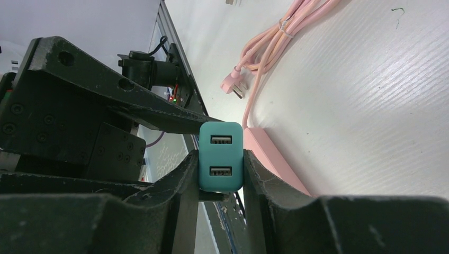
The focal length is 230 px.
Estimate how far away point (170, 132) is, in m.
0.178
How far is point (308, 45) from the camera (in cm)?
25.9
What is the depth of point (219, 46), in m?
0.425
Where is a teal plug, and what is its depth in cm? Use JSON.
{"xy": [220, 174], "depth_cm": 12.7}
